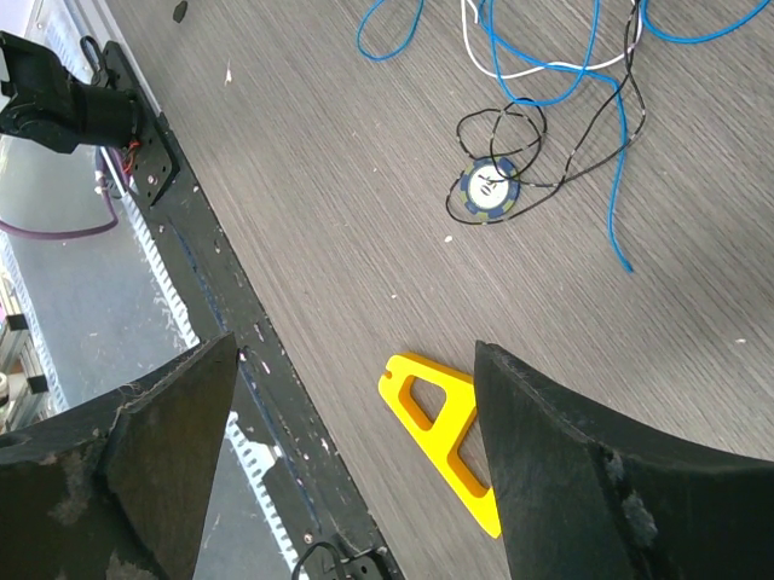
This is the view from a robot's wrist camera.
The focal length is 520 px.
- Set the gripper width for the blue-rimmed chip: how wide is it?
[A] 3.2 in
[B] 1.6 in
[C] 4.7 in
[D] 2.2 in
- [B]
